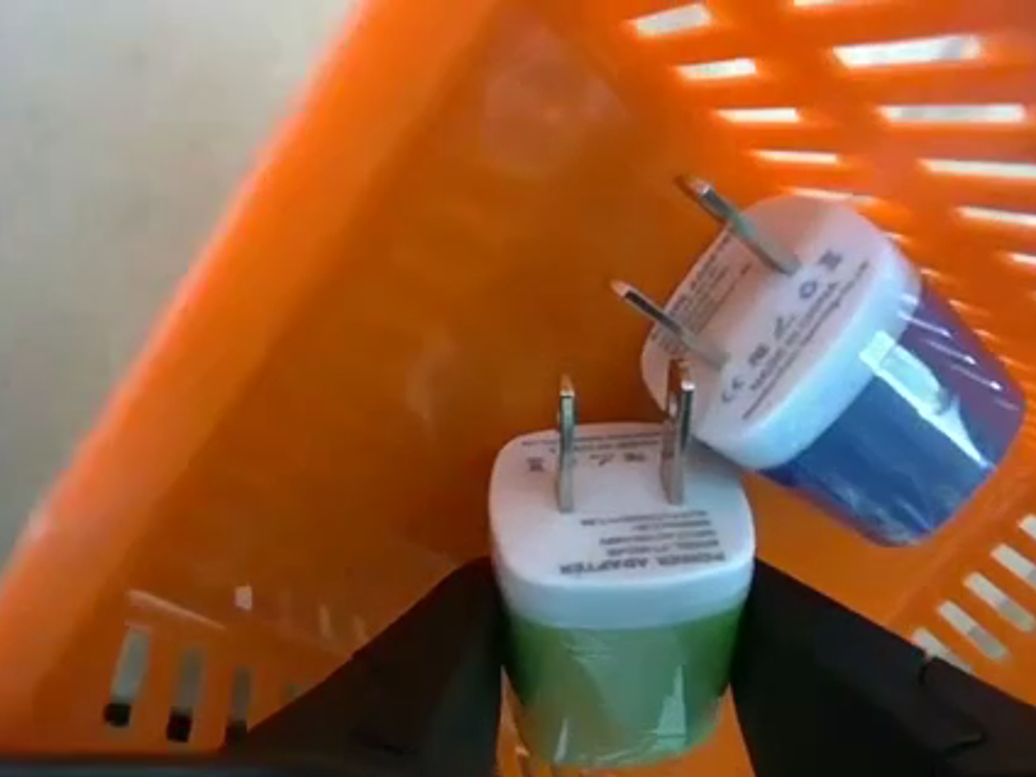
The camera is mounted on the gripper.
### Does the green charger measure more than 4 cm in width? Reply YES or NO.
NO

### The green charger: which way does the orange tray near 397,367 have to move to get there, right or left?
right

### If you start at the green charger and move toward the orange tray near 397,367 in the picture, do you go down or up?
up

